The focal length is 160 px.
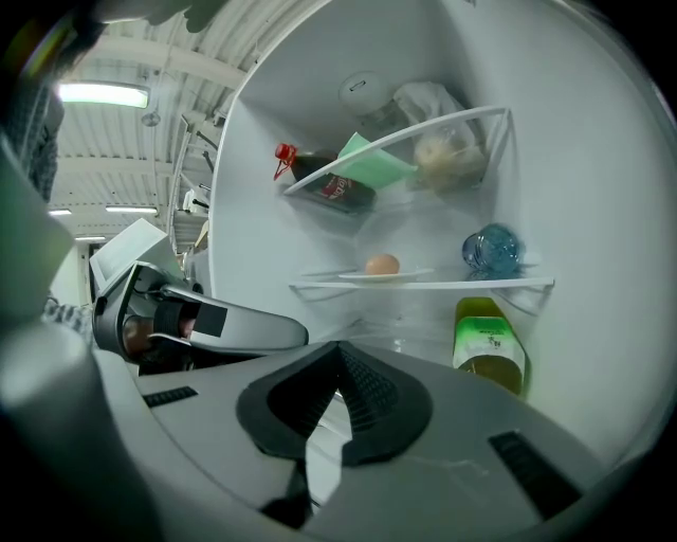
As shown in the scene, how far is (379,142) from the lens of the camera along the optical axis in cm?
19.2

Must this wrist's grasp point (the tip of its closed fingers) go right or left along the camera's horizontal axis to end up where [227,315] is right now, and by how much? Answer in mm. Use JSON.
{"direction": "left", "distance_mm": 62}

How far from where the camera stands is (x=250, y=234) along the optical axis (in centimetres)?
27.1

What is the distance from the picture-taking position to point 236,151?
241 mm

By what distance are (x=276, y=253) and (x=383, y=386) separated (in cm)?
30.4

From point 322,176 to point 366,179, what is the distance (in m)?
0.091

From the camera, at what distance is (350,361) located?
88 mm

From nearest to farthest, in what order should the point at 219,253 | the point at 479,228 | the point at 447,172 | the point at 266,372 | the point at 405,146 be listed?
the point at 266,372
the point at 219,253
the point at 447,172
the point at 479,228
the point at 405,146

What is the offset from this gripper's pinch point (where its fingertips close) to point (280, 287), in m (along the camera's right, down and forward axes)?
(-0.115, -0.010, 0.211)

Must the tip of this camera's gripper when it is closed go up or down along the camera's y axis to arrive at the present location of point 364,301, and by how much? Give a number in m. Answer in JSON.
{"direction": "down", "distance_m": 0.065}

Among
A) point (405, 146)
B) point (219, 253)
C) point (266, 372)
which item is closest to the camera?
point (266, 372)

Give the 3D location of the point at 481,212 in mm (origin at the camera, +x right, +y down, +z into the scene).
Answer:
(357, -137, 315)

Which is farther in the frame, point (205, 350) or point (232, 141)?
point (232, 141)

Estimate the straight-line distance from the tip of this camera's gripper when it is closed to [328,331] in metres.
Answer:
0.335

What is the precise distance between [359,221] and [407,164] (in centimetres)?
28.0

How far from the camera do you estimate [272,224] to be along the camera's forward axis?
30.9cm

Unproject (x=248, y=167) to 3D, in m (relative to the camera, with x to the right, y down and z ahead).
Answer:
(-0.182, -0.196, 0.263)

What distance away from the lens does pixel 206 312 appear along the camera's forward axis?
0.079 metres

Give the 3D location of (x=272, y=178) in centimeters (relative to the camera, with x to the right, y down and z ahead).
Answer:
(-14.7, -19.1, 30.8)

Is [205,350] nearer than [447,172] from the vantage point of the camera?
Yes

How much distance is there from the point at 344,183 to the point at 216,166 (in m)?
0.268

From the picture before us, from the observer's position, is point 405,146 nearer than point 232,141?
No

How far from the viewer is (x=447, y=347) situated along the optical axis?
36.6 cm

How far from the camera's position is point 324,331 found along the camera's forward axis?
0.403m

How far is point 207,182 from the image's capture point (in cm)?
104.4

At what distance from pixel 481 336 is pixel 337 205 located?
0.443 m

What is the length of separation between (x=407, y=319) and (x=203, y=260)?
769 mm
